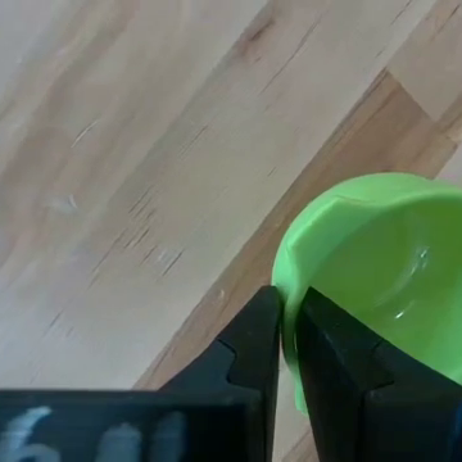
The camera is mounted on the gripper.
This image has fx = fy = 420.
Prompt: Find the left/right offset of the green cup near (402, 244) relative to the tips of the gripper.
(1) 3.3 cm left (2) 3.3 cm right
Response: 2

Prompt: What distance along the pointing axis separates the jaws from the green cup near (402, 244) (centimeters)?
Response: 1.6 cm

